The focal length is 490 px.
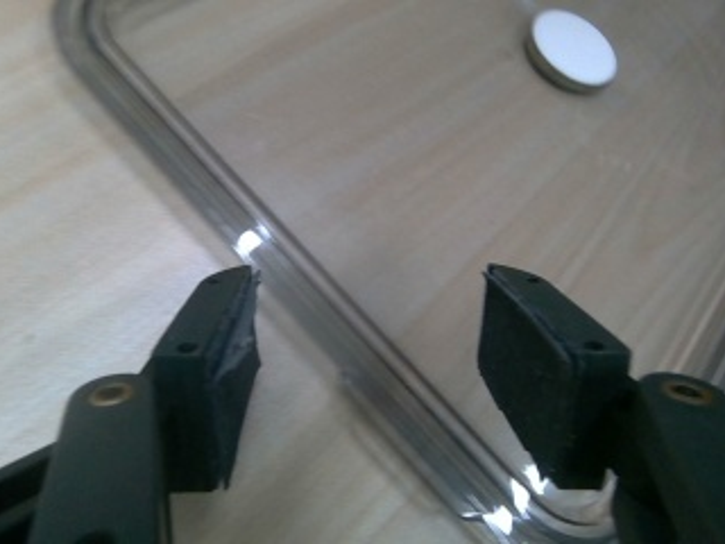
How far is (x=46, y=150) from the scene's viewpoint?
11.7cm

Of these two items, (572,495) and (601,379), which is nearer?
(601,379)

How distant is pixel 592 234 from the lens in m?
0.168

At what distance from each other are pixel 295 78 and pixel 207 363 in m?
0.112

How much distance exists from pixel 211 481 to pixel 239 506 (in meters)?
0.039

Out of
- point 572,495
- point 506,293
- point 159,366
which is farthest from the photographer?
point 572,495

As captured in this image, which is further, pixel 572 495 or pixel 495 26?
pixel 495 26

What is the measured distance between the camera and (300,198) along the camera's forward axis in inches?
5.34

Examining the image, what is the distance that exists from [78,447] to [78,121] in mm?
101

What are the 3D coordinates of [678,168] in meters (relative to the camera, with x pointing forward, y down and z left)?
(0.195, -0.039, -0.119)

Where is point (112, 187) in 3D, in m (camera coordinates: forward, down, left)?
(0.119, -0.021, 0.063)

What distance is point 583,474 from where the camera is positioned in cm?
7.5

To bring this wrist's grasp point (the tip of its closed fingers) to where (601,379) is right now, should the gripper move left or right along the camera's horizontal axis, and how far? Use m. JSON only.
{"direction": "right", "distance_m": 0.033}

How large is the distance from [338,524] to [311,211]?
0.256 ft

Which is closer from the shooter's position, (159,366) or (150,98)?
(159,366)

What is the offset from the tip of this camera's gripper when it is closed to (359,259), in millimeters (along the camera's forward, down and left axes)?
(21, -11, 1)

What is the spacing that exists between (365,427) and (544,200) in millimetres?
97

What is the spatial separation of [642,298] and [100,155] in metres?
0.167

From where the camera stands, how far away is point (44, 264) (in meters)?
0.107

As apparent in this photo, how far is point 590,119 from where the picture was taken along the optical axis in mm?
190

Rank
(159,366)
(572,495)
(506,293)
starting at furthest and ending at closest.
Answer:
1. (572,495)
2. (506,293)
3. (159,366)

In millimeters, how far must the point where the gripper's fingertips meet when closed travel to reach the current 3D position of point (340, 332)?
15

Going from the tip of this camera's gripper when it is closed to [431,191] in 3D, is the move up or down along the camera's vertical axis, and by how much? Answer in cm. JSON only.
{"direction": "up", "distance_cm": 3.2}

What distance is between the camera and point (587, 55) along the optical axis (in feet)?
0.640

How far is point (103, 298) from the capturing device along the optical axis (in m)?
0.109

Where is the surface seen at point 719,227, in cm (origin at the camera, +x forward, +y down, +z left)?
(19.0, -1.6, -13.0)

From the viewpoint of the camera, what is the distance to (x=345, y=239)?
136 mm
